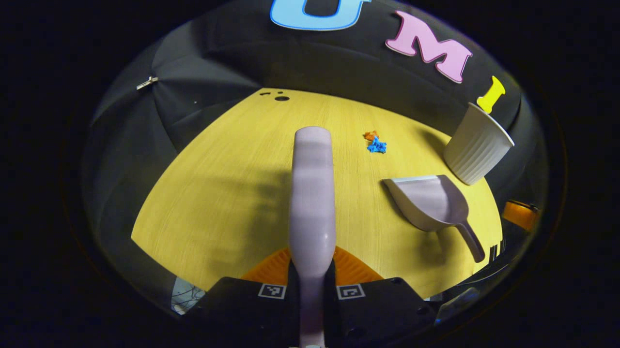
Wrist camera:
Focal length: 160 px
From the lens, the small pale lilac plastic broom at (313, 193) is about 11.7 centimetres away.
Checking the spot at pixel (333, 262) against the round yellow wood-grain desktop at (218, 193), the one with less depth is the spot at pixel (333, 262).
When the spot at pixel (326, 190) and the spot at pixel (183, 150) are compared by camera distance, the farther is the spot at pixel (183, 150).
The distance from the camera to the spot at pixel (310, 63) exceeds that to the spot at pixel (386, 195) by 14.6 centimetres.
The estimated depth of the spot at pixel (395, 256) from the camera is 18.3 centimetres.
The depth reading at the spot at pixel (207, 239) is 16.3 centimetres.
